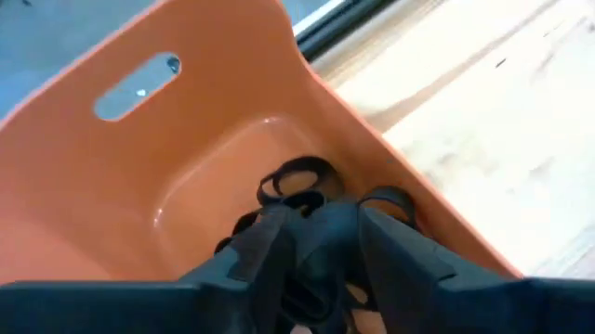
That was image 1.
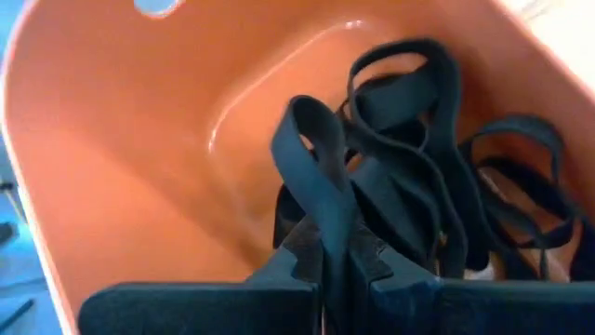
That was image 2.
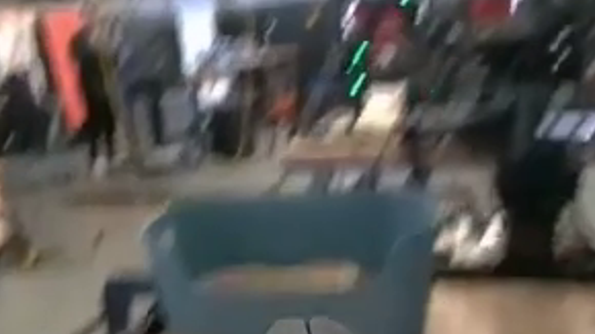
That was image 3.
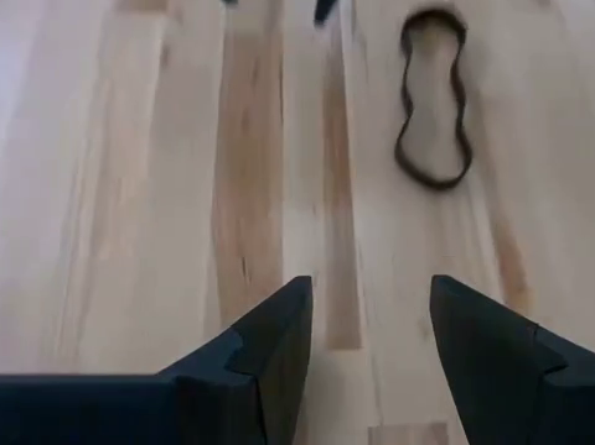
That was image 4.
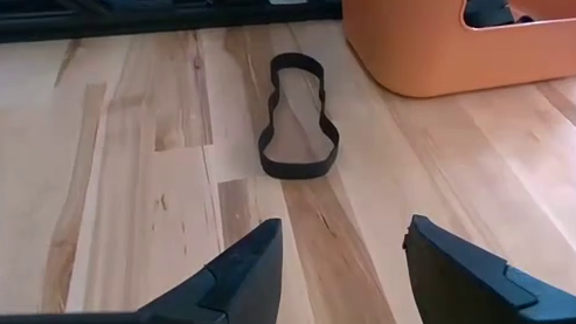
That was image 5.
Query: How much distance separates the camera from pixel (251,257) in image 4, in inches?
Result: Maybe 9.6 in.
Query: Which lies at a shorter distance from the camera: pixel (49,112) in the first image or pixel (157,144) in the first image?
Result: Pixel (49,112) in the first image, by the look of it.
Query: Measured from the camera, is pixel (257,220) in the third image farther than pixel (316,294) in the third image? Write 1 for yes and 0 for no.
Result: 1
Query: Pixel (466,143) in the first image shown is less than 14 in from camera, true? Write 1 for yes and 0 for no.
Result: 1
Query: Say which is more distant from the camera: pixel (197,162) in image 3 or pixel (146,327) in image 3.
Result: pixel (197,162) in image 3
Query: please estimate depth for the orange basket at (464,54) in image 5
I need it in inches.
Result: Its depth is about 11.7 in.
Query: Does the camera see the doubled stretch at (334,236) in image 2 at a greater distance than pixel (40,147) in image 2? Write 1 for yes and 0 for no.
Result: 0
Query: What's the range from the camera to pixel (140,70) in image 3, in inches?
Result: Its depth is about 209.5 in.
